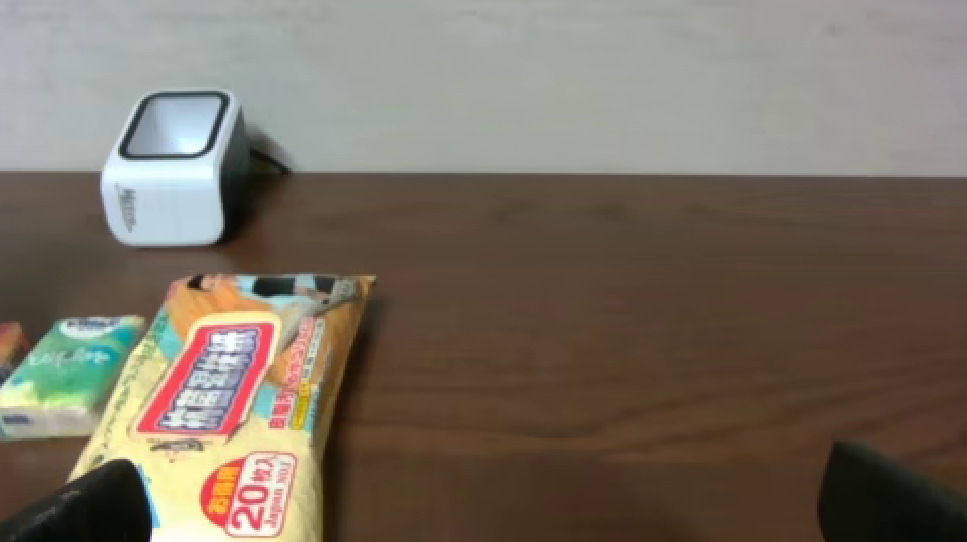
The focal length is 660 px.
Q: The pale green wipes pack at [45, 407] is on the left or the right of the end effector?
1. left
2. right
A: 1
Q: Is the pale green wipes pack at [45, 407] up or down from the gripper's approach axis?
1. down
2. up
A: 1
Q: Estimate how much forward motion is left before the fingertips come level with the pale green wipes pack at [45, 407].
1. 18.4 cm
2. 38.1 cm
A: 1
